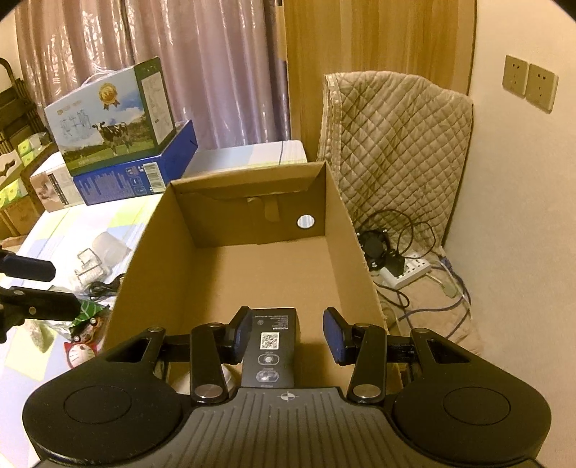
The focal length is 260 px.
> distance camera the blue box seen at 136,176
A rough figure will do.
about 508 mm
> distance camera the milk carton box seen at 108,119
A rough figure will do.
about 406 mm
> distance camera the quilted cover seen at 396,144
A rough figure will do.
about 601 mm
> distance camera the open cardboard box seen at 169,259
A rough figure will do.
about 310 mm
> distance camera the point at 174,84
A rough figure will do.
about 1202 mm
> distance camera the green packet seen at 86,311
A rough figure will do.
about 304 mm
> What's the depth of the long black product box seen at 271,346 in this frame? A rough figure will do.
about 215 mm
